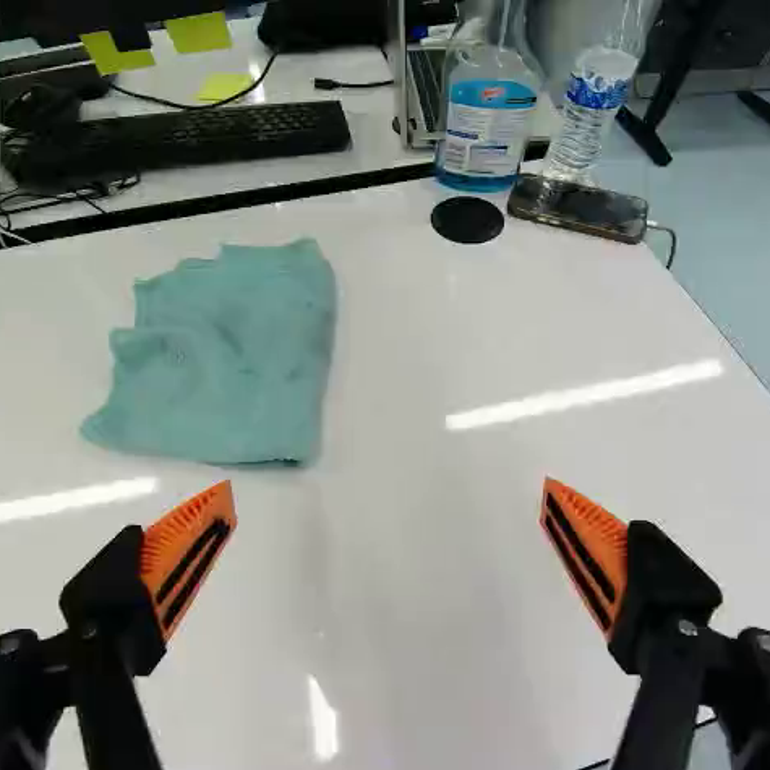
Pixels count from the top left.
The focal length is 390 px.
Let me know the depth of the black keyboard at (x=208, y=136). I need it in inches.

20.2 inches

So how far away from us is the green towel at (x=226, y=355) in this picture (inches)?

13.9 inches

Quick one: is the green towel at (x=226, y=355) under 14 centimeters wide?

No

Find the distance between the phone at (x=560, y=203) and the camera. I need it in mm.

475 millimeters

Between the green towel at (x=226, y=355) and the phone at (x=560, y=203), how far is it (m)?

0.433 meters

